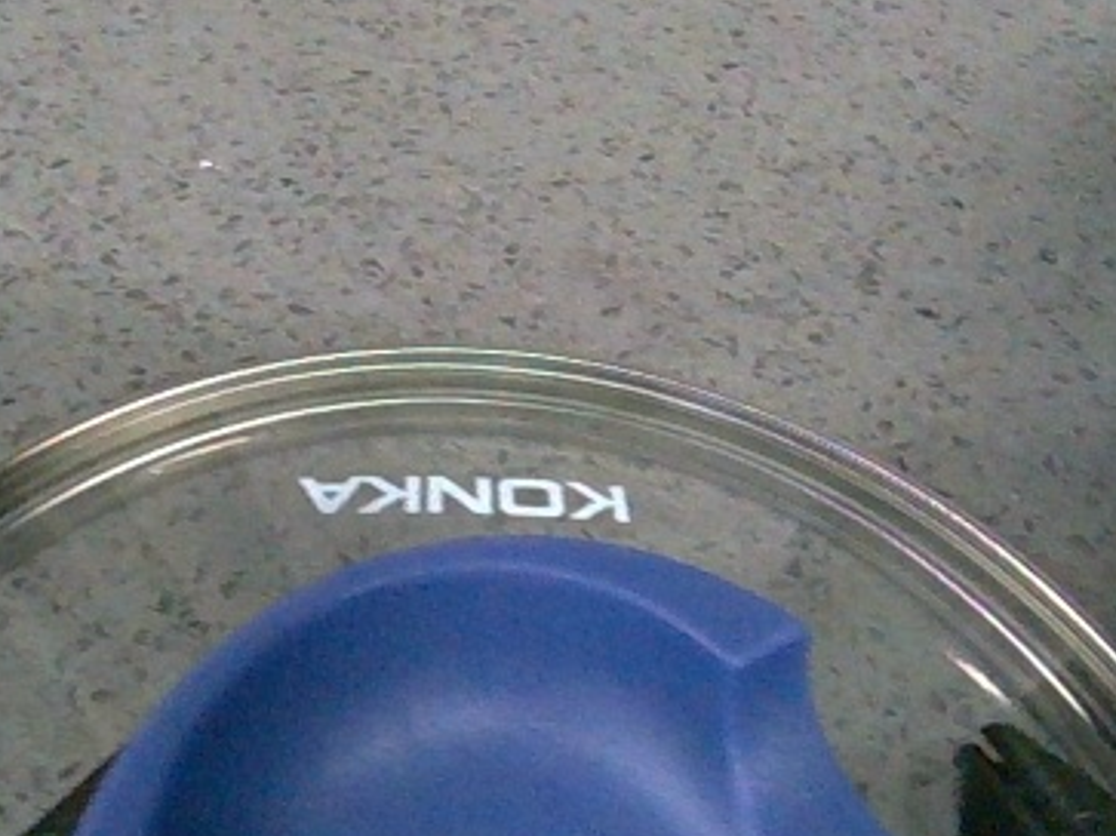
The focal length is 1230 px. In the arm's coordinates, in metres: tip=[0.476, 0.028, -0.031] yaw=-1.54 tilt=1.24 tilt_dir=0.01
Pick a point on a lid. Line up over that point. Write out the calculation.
Lid: pixel (10, 637)
Going straight down, the gripper lands at: (563, 762)
Gap right in the picture ≈ -0.056 m
Gap up in the picture ≈ 0.026 m
Picture right, in the arm's axes = (cos(yaw), sin(yaw)) = (cos(-1.54), sin(-1.54)) = (0.031, -1.000)
Picture up, in the arm's axes = (-sin(yaw), cos(yaw)) = (1.000, 0.031)
Move = gap right × picture right + gap up × picture up = -0.056 × (0.031, -1.000) + 0.026 × (1.000, 0.031) = (0.024, 0.057) m
Target = tip + move = (0.476, 0.028) + (0.024, 0.057) = (0.500, 0.085) m
Length of the move = √(0.024² + 0.057²) = 0.062 m
Lined up already (within 0.02 m)? 0.062 ≥ 0.02, so no
